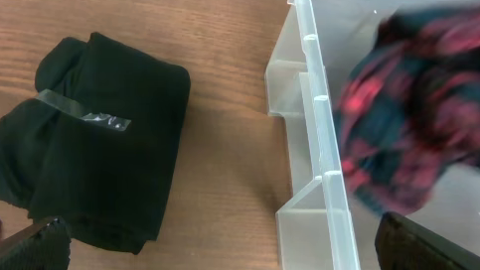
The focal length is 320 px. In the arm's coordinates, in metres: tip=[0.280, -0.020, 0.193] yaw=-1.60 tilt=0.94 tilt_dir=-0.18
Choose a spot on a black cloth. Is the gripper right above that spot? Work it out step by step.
Black cloth: at (76, 170)
Where the gripper would land: (164, 262)
Gap right in the picture ≈ -0.075 m
Gap up in the picture ≈ 0.060 m
Picture right, in the arm's axes = (cos(yaw), sin(yaw)) = (cos(-1.60), sin(-1.60)) = (-0.029, -1.000)
Picture up, in the arm's axes = (-sin(yaw), cos(yaw)) = (1.000, -0.029)
Move = gap right · picture right + gap up · picture up = -0.075 · (-0.029, -1.000) + 0.060 · (1.000, -0.029) = (0.062, 0.073) m
New position = tip + move = (0.280, -0.020) + (0.062, 0.073) = (0.342, 0.053) m
Distance to move = √(0.062² + 0.073²) = 0.096 m
Lined up (within 0.02 m)? 0.096 ≥ 0.02, so no
